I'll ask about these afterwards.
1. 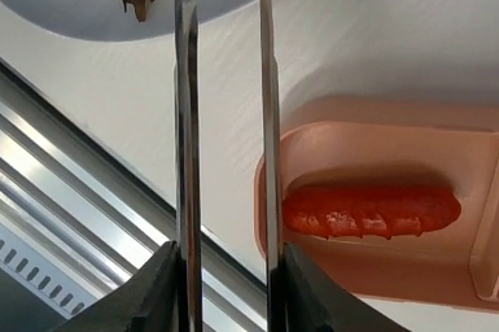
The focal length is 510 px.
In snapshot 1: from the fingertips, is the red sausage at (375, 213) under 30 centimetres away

yes

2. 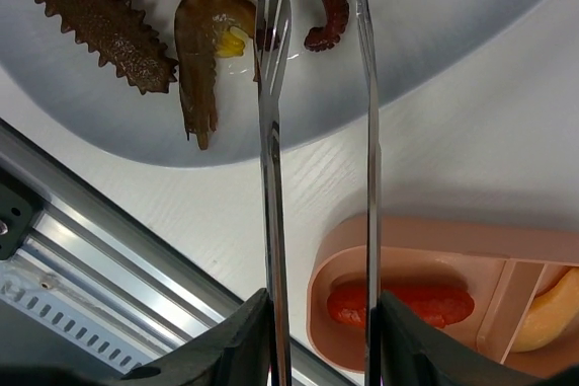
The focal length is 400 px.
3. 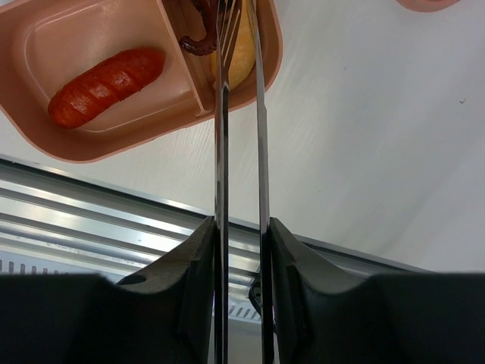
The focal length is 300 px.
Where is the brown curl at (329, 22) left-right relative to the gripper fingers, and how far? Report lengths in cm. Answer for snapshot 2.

My estimate is 0.3 centimetres to the right.

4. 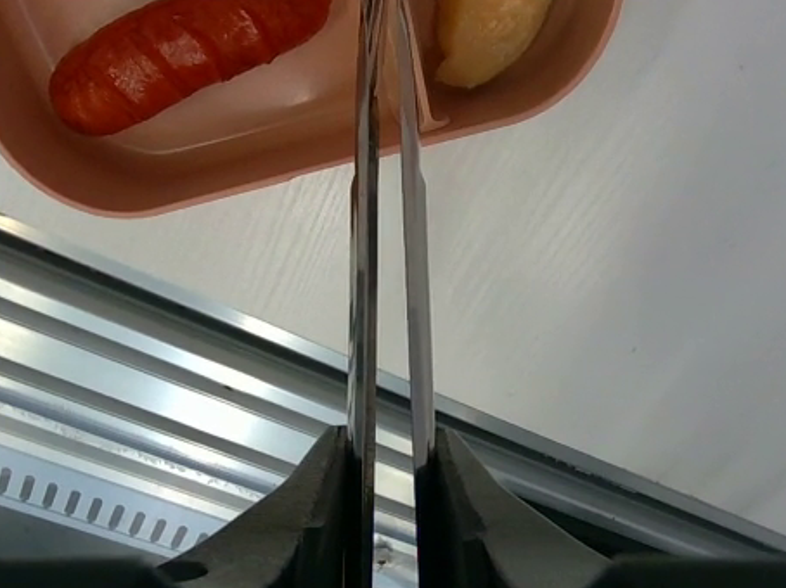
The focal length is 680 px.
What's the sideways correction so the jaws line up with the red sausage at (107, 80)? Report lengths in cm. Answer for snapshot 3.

9.0 centimetres to the left, approximately.

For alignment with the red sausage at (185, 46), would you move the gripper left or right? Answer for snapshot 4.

I'd say left.

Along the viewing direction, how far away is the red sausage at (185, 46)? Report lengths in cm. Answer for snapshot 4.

Approximately 19.3 centimetres.

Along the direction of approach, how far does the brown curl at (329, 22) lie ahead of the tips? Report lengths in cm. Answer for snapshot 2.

11.3 centimetres along the approach axis.

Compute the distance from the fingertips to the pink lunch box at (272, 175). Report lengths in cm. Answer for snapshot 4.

10.2 centimetres.

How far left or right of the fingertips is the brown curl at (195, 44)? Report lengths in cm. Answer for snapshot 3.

About 2.8 centimetres to the left.

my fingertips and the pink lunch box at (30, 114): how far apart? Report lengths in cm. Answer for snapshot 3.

17.8 centimetres in a straight line.

